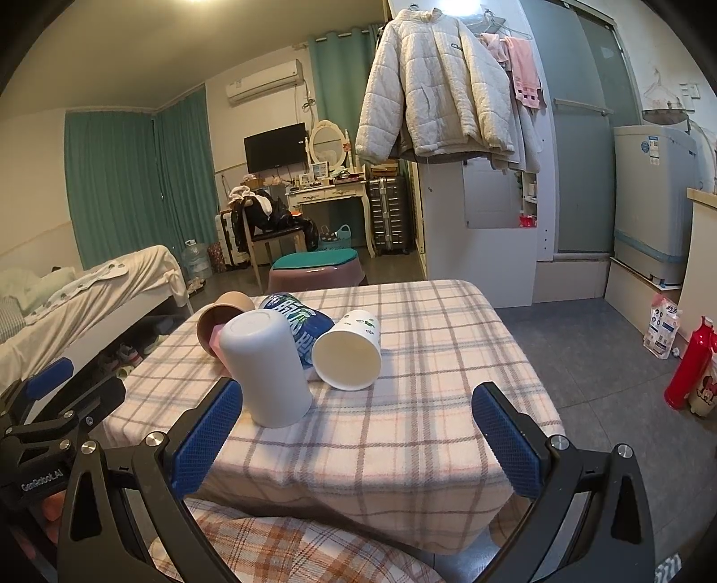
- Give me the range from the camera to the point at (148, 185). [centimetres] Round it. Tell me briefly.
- About 267 centimetres.
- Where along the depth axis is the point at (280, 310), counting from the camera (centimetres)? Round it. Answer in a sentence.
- I'd estimate 35 centimetres.
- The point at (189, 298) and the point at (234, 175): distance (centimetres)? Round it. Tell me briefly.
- About 156 centimetres.
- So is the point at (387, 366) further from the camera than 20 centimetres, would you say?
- yes
